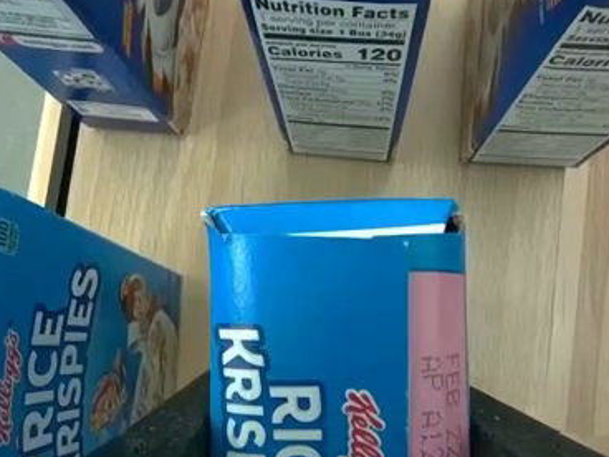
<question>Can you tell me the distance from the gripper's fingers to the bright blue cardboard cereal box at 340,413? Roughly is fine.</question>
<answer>roughly 0.04 m</answer>
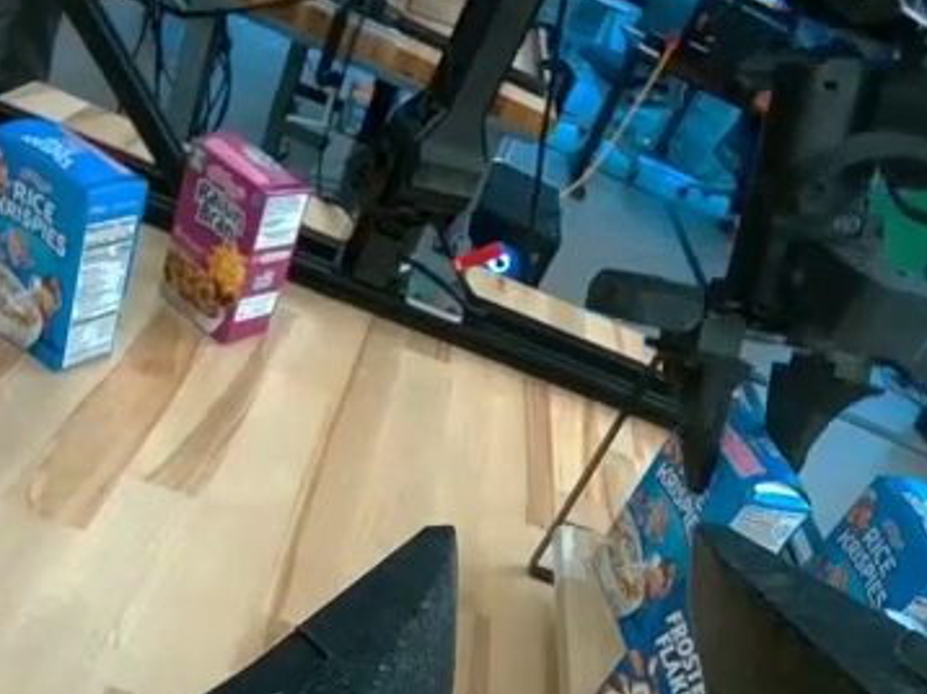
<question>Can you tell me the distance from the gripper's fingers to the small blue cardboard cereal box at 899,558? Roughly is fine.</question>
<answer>roughly 0.37 m</answer>
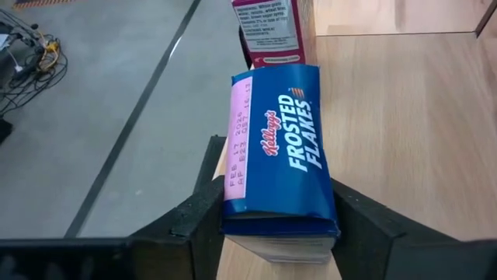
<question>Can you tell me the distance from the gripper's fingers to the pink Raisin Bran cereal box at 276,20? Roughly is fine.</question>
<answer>roughly 0.11 m</answer>
